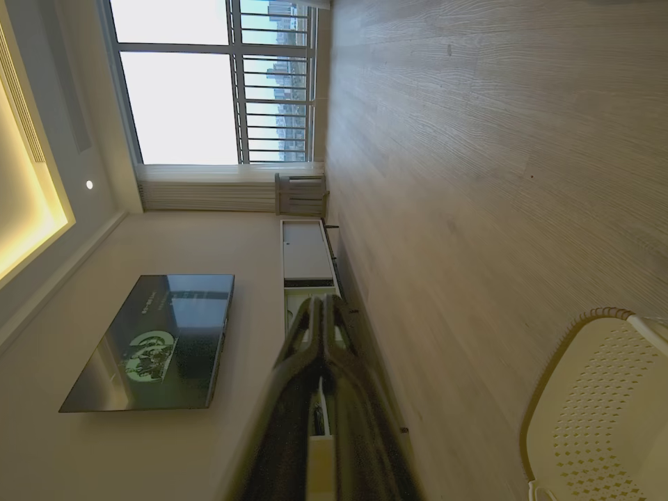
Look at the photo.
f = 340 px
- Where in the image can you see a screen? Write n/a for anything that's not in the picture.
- [153, 341]
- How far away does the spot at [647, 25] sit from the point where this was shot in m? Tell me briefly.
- The spot at [647, 25] sits about 0.46 metres away.
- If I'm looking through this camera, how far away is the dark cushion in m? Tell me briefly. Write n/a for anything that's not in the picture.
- n/a
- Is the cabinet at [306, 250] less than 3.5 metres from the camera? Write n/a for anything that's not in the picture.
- yes
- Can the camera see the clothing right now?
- no
